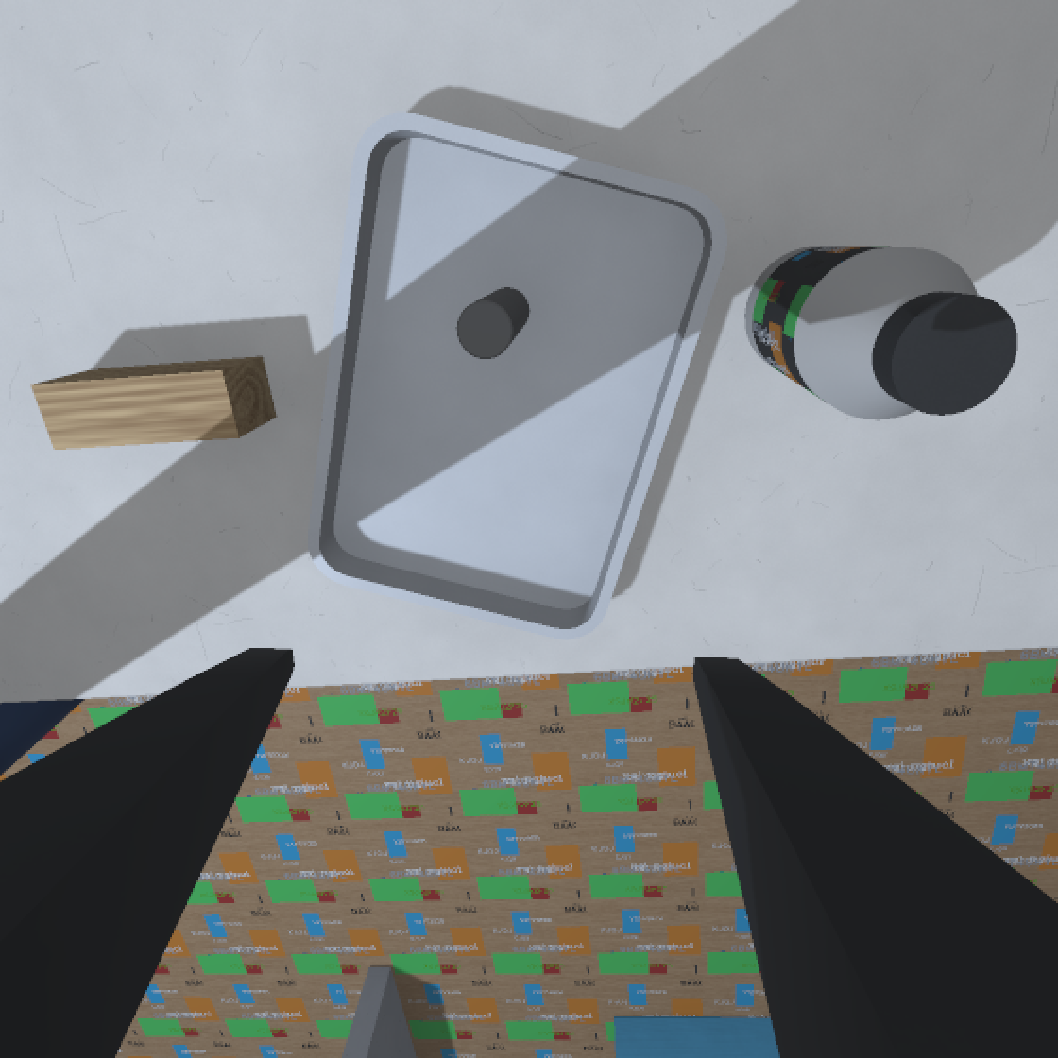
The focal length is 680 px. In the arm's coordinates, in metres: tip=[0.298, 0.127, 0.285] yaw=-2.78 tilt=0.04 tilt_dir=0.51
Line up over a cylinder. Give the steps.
Cylinder: at (492, 322)
Going straight down, the gripper lands at: (551, 398)
Gap right in the picture ≈ -0.017 m
Gap up in the picture ≈ 0.041 m
Picture right, in the arm's axes = (cos(yaw), sin(yaw)) = (cos(-2.78), sin(-2.78)) = (-0.935, -0.354)
Picture up, in the arm's axes = (-sin(yaw), cos(yaw)) = (0.354, -0.935)
Move = gap right * picture right + gap up * picture up = -0.017 * (-0.935, -0.354) + 0.041 * (0.354, -0.935) = (0.030, -0.032) m
New position = tip + move = (0.298, 0.127) + (0.030, -0.032) = (0.328, 0.095) m
Distance to move = sqrt(0.030^2 + (-0.032)^2) = 0.044 m
Already lined up (within 0.02 m)? 0.044 >= 0.02, so no
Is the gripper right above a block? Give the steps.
Block: at (155, 403)
Going straight down, the gripper lands at: (551, 398)
Gap right in the picture ≈ -0.165 m
Gap up in the picture ≈ 0.002 m
Picture right, in the arm's axes = (cos(yaw), sin(yaw)) = (cos(-2.78), sin(-2.78)) = (-0.935, -0.354)
Picture up, in the arm's axes = (-sin(yaw), cos(yaw)) = (0.354, -0.935)
Move = gap right * picture right + gap up * picture up = -0.165 * (-0.935, -0.354) + 0.002 * (0.354, -0.935) = (0.155, 0.057) m
New position = tip + move = (0.298, 0.127) + (0.155, 0.057) = (0.453, 0.184) m
Distance to move = sqrt(0.155^2 + 0.057^2) = 0.165 m
Lined up (within 0.02 m)? 0.165 >= 0.02, so no
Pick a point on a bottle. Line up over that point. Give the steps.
Bottle: at (881, 329)
Going straight down, the gripper lands at: (551, 398)
Gap right in the picture ≈ 0.094 m
Gap up in the picture ≈ 0.042 m
Picture right, in the arm's axes = (cos(yaw), sin(yaw)) = (cos(-2.78), sin(-2.78)) = (-0.935, -0.354)
Picture up, in the arm's axes = (-sin(yaw), cos(yaw)) = (0.354, -0.935)
Move = gap right * picture right + gap up * picture up = 0.094 * (-0.935, -0.354) + 0.042 * (0.354, -0.935) = (-0.073, -0.073) m
New position = tip + move = (0.298, 0.127) + (-0.073, -0.073) = (0.225, 0.054) m
Distance to move = sqrt((-0.073)^2 + (-0.073)^2) = 0.103 m
Already lined up (within 0.02 m)? 0.103 >= 0.02, so no
